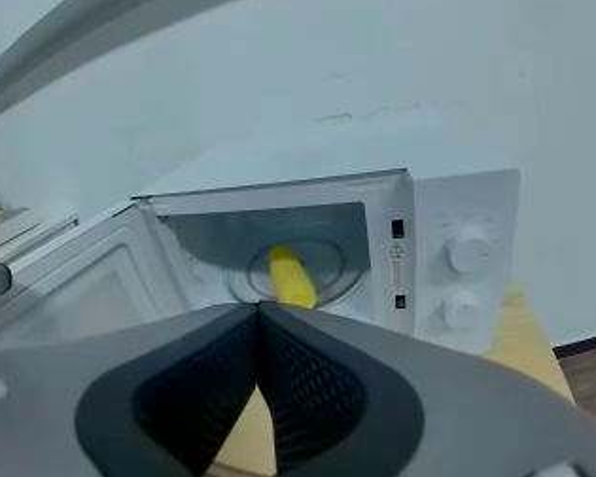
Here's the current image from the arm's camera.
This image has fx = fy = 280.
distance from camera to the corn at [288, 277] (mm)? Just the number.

430

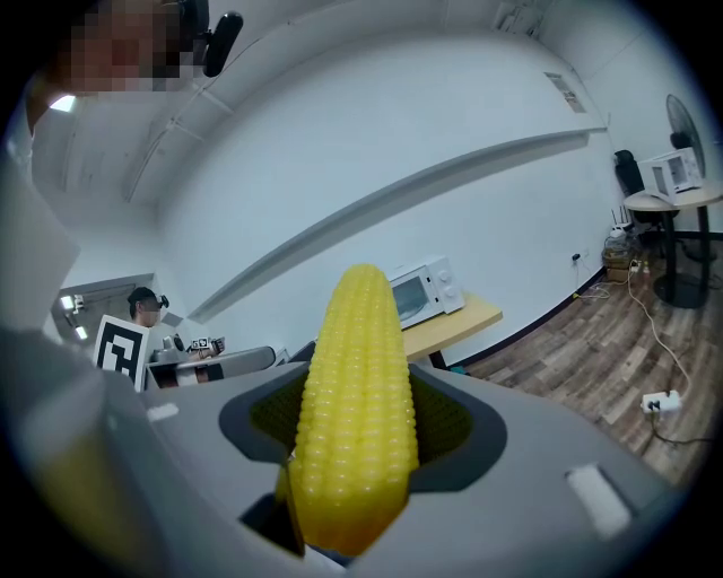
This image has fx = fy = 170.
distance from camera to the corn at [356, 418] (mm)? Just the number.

69

